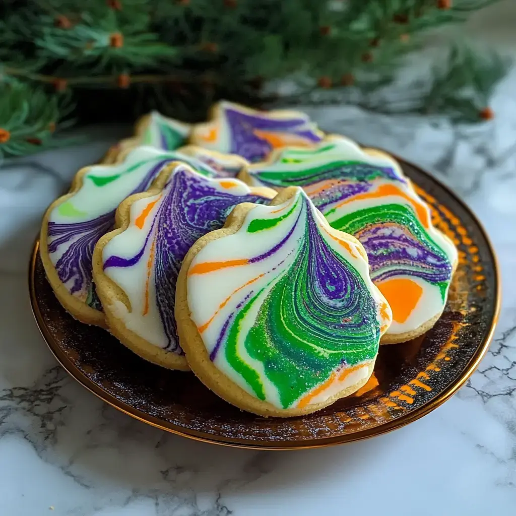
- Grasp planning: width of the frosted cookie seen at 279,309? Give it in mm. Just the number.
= 80
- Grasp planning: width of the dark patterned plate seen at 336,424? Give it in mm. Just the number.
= 172
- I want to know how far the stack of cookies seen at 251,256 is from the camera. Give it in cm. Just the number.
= 39.3
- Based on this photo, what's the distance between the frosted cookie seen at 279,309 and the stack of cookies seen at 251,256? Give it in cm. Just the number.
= 2.5
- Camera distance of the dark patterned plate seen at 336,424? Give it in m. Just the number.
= 0.385
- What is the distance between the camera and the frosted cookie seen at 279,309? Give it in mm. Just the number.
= 388
